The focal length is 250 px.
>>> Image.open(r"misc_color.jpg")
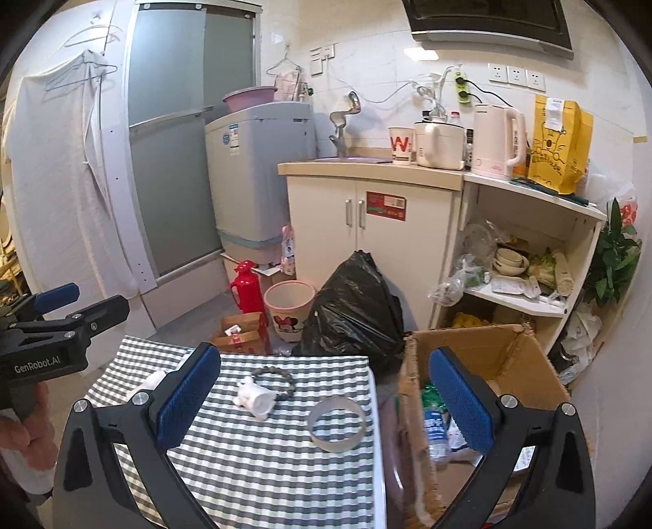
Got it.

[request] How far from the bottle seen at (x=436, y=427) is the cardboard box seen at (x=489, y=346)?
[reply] about 170 millimeters
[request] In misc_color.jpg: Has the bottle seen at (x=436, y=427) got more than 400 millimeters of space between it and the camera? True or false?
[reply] false
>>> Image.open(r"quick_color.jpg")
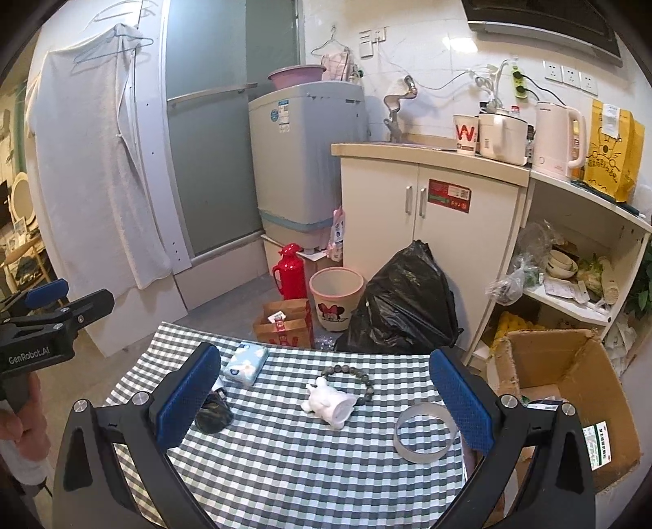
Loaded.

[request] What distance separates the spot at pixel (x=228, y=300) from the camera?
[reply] about 1417 millimeters
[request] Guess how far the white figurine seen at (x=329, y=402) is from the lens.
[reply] about 288 millimeters
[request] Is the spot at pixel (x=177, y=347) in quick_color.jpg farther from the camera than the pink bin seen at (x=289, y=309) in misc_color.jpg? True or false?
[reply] false
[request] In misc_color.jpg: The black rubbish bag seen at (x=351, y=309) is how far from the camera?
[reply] about 888 millimeters
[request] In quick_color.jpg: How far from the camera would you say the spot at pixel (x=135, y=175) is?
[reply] about 827 millimeters
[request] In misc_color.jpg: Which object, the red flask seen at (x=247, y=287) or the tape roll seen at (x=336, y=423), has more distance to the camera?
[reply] the red flask
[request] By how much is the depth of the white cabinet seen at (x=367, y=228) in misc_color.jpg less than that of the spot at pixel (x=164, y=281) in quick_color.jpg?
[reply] 257 millimeters
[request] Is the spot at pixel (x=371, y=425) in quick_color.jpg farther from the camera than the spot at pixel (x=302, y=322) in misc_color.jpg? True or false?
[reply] false
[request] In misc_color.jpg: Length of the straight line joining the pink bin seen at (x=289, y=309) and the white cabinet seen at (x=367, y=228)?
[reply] about 477 millimeters
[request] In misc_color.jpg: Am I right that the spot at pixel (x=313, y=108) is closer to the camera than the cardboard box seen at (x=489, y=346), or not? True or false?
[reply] false
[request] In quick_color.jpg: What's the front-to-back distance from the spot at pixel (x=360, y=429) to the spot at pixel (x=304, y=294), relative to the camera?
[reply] about 943 millimeters
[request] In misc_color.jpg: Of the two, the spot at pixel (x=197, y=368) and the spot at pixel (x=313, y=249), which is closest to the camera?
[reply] the spot at pixel (x=197, y=368)
